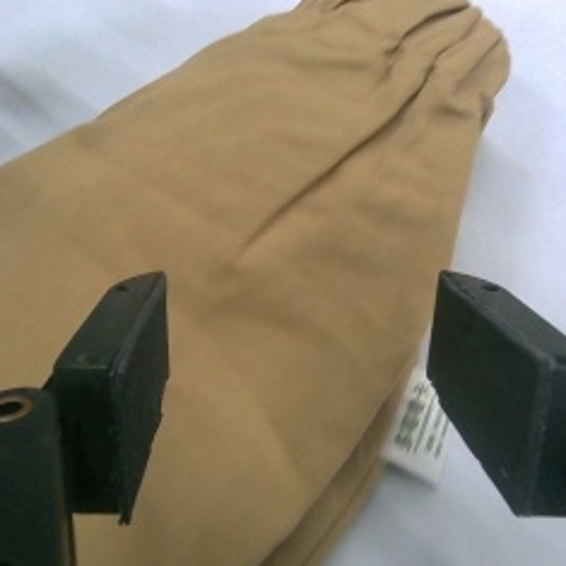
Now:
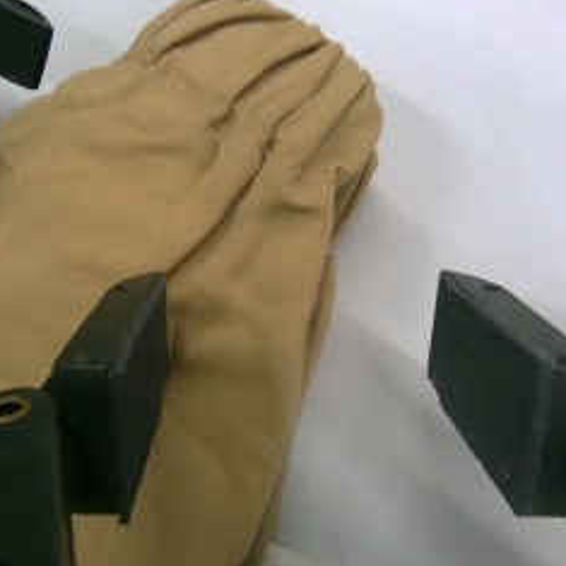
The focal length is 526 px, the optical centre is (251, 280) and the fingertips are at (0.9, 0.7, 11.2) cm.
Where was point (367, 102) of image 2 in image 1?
[500, 51]
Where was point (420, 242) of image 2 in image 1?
[520, 174]
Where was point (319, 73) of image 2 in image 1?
[466, 25]
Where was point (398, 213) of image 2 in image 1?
[502, 152]
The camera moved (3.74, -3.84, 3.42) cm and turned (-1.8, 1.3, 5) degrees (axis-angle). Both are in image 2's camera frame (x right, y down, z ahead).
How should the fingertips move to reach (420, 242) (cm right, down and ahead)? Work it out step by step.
In image 1: (520, 174)
Lens distortion: small
Without the rotation = (520, 174) rotated by (1.8, -1.3, -5) degrees = (496, 135)
Disparity in y = 135 - 242 = -107 px
Pixels from centre = 135 - 280 = -145 px
Depth = (focal length * move down - pixels from centre * move ahead) / disparity = (526 * (-3.84) - (-145) * 3.42) / (-107) = (-2019.84 - (-495.9)) / (-107) = -1523.94 / (-107) = 14.2 cm
Right of the camera = (x - centre x) * depth / focal length = (420 - 251) * 14.2 / 526 = 4.6 cm
Down from the camera = (y - centre y) * depth / focal length = (242 - 280) * 14.2 / 526 = -1.0 cm
Offset = (right, down, depth) - fingertips = (4.6, -1.0, 14.2) - (0.9, 0.7, 11.2) = (3.7, -1.7, 3.0) cm
Is that point where the fingertips would close? no
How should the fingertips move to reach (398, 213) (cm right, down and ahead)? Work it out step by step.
In image 1: (502, 152)
Lens distortion: small
Without the rotation = (502, 152) rotated by (1.8, -1.3, -5) degrees = (477, 115)
Disparity in y = 115 - 213 = -98 px
Pixels from centre = 115 - 280 = -165 px
Depth = (focal length * move down - pixels from centre * move ahead) / disparity = (526 * (-3.84) - (-165) * 3.42) / (-98) = (-2019.84 - (-564.3)) / (-98) = -1455.54 / (-98) = 14.9 cm
Right of the camera = (x - centre x) * depth / focal length = (398 - 251) * 14.9 / 526 = 4.2 cm
Down from the camera = (y - centre y) * depth / focal length = (213 - 280) * 14.9 / 526 = -1.9 cm
Offset = (right, down, depth) - fingertips = (4.2, -1.9, 14.9) - (0.9, 0.7, 11.2) = (3.3, -2.6, 3.7) cm
Is that point where the fingertips would close? no
